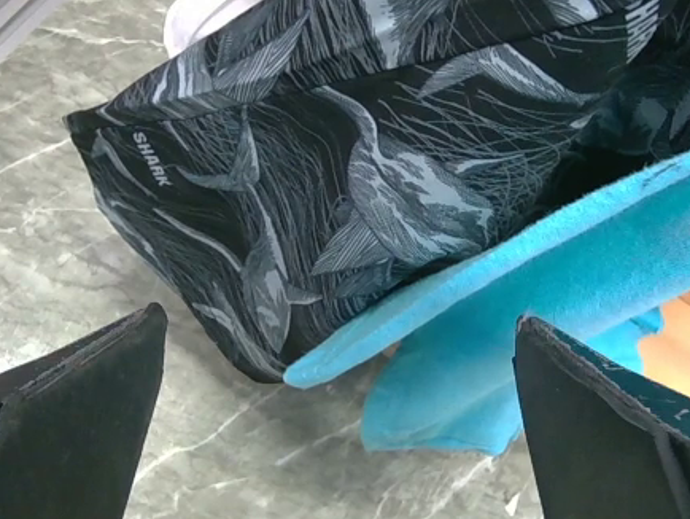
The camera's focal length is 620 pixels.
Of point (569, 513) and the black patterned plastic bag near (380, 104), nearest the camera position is point (569, 513).
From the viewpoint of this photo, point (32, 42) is 0.463 meters away.
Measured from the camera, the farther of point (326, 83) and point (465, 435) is point (465, 435).
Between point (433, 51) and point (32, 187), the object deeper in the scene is point (32, 187).
